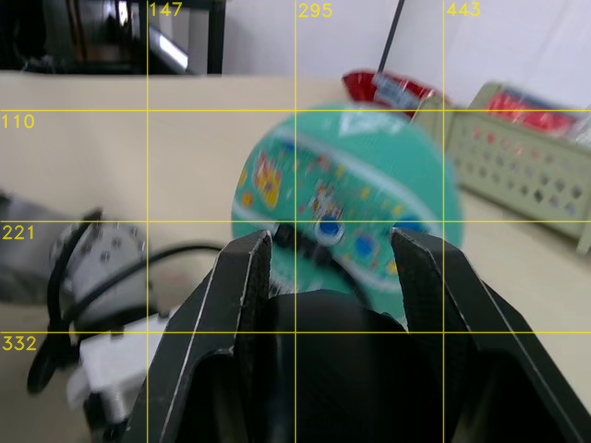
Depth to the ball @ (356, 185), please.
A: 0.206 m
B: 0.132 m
A
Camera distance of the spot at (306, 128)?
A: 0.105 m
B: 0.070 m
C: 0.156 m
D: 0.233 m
D
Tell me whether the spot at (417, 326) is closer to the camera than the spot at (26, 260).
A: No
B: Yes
B
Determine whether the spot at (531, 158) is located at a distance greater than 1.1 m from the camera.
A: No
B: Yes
A
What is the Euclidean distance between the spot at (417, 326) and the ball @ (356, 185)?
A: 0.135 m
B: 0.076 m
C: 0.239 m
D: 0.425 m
A
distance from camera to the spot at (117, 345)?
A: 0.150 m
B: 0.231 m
A
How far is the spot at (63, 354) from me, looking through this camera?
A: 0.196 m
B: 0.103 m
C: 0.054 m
A
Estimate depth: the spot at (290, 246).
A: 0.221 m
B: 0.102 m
A
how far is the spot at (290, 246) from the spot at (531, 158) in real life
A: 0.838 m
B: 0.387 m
B
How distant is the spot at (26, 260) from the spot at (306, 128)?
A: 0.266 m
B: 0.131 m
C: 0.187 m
C
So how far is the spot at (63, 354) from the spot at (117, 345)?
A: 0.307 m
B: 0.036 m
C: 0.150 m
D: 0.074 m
D
